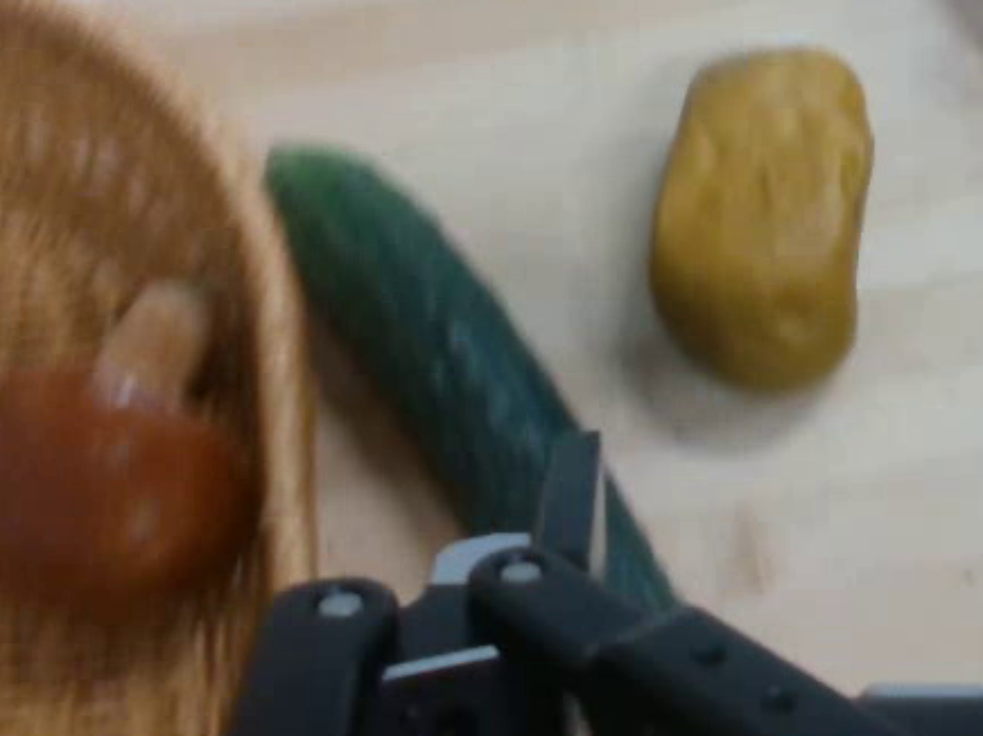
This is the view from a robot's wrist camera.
(1) Would moving the yellow-brown potato left or right bring it to the horizontal centre of the image?
Solution: Left.
(2) Does the yellow-brown potato have a width above 4 inches? Reply YES or NO.
Solution: NO.
